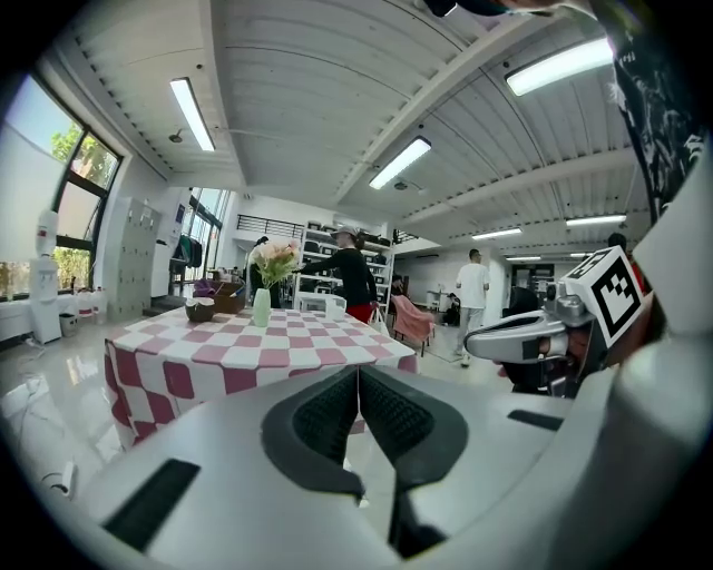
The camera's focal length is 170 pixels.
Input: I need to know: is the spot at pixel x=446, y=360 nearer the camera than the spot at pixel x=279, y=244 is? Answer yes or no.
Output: No
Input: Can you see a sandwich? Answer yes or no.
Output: No
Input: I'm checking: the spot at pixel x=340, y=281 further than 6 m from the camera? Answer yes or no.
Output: No
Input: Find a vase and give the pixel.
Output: x=262, y=308
